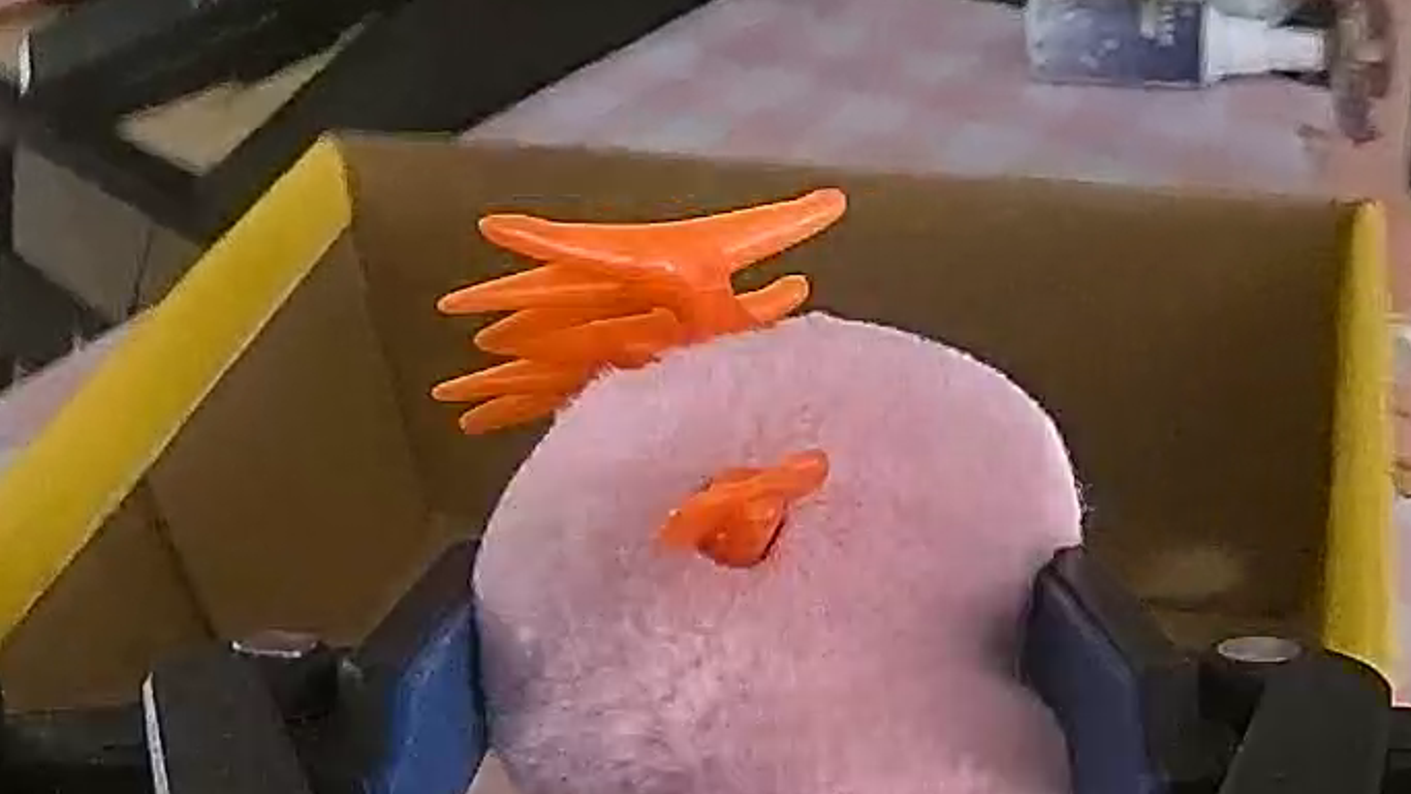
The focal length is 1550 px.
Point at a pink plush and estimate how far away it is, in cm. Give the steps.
Pixel: (819, 718)
Edge pixels: (492, 724), (1018, 651)
Span in the image = √((1018 − 492)² + (724 − 651)²) = 531 px
True span ≈ 4.1 cm
Distance from the camera = focal length × true span ÷ span in the image = 1550 × 4.1 ÷ 531 = 12.0 cm
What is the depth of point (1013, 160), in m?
0.541
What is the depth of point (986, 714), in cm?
11.2
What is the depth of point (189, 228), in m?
0.601
